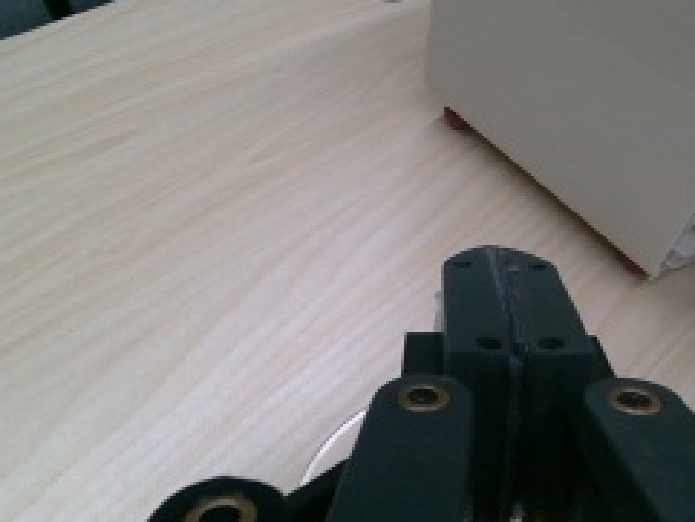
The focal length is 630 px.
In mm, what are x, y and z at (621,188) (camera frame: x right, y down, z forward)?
(114, -30, 248)

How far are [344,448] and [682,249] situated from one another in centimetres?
15.9

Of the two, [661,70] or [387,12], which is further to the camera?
[387,12]

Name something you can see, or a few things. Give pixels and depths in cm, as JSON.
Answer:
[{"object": "white dispenser", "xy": [609, 56], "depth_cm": 22.1}]

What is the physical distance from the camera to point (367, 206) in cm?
30.8

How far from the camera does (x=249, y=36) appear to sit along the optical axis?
39.4 centimetres

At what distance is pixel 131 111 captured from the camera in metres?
0.353

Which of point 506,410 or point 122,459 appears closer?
point 506,410

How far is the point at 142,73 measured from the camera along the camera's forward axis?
1.223 ft

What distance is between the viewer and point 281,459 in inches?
9.23

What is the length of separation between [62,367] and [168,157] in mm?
119

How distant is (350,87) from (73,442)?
228mm

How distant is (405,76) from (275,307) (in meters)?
0.173

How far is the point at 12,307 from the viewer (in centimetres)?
27.9

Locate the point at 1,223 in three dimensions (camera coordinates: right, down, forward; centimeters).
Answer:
(-15.4, -1.7, 30.8)

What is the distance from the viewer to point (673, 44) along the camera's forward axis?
196 millimetres

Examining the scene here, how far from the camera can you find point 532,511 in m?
0.084

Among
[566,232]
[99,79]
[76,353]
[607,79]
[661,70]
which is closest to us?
[661,70]
